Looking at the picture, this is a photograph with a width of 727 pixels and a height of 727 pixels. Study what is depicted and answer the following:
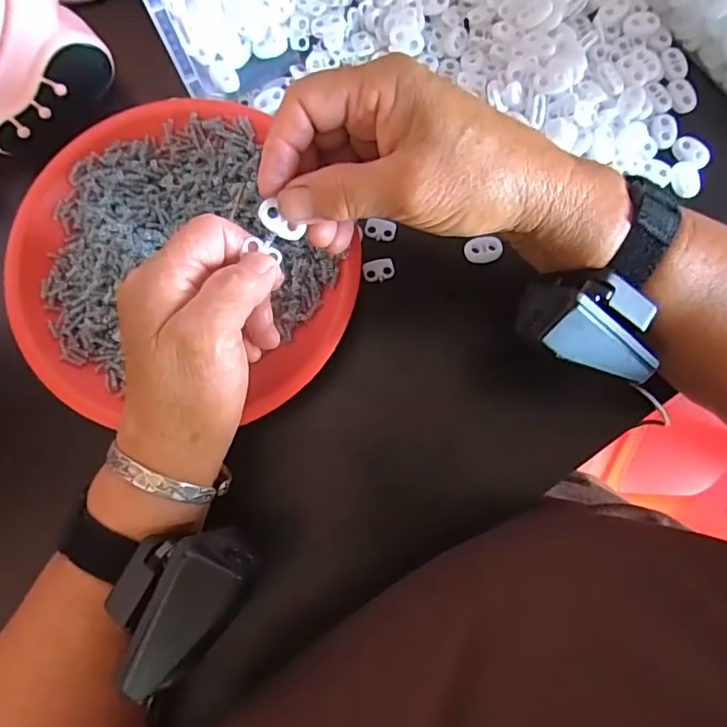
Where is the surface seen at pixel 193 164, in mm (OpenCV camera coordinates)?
(-103, -121, 333)

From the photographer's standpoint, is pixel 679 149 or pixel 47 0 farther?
pixel 679 149

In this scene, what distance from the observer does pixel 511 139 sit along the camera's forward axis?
22.3cm

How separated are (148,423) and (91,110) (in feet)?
0.778

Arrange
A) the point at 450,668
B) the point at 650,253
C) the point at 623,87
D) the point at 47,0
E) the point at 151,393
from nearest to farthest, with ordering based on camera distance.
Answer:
the point at 450,668 → the point at 151,393 → the point at 650,253 → the point at 47,0 → the point at 623,87

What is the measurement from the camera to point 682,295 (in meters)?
0.249

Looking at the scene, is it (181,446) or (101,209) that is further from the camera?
(101,209)

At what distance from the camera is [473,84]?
1.121ft

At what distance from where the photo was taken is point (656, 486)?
40.15 inches

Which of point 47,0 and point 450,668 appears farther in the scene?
point 47,0

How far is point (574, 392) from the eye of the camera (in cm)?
32.1

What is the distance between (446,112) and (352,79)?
0.131 feet

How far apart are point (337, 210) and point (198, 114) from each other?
5.98 inches

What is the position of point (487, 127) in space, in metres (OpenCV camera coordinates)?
(0.050, -0.095, 0.220)

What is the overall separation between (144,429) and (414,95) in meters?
0.172

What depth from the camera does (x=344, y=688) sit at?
0.212 m

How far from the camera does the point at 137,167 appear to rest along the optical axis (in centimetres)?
32.8

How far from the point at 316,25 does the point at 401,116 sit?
0.566ft

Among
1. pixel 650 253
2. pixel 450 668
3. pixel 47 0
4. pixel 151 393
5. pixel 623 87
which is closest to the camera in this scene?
pixel 450 668

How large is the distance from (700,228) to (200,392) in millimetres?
230

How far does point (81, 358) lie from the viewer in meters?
0.310

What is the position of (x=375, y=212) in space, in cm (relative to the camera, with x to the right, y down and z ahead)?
(0.5, -6.4, 23.0)

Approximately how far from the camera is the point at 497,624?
0.198 metres
